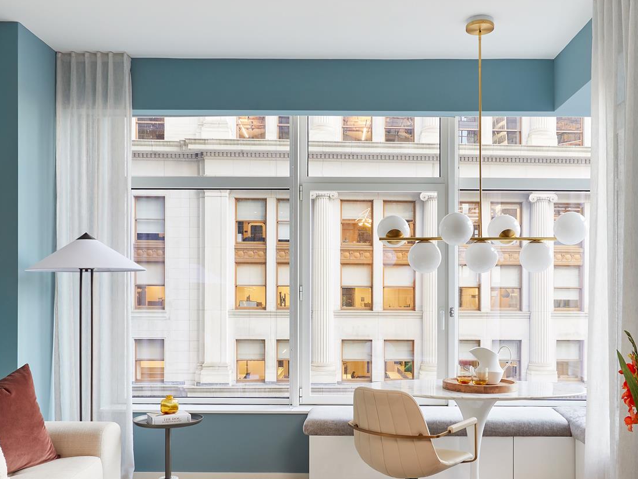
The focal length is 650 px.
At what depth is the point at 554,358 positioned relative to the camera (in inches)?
174

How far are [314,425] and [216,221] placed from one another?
5.14 ft

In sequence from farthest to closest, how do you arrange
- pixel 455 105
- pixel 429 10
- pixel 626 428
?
pixel 455 105 → pixel 429 10 → pixel 626 428

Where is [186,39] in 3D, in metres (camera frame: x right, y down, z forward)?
(-0.79, -1.19, 4.01)

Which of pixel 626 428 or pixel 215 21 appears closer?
pixel 626 428

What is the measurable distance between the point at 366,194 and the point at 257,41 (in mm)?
1249

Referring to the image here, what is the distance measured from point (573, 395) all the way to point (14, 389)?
2.72 m

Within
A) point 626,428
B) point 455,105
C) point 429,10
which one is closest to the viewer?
point 626,428

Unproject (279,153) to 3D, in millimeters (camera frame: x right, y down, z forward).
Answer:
(-274, -591, 4604)

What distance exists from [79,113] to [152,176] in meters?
0.62

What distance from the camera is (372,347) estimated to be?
4488 mm

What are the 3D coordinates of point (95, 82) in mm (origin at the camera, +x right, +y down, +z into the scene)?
(-1432, -996, 4257)

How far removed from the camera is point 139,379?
4.46 metres

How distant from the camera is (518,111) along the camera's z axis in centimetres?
430

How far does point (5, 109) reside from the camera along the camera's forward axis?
3714 mm

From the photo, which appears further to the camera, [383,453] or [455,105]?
[455,105]

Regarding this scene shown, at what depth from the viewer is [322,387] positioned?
4.46 meters

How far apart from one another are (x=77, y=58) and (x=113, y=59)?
0.24 m

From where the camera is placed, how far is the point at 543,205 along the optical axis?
4.53m

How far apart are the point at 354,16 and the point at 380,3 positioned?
213 mm

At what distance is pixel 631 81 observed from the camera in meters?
2.84

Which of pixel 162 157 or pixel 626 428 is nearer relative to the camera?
pixel 626 428

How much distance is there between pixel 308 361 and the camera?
4.47 metres
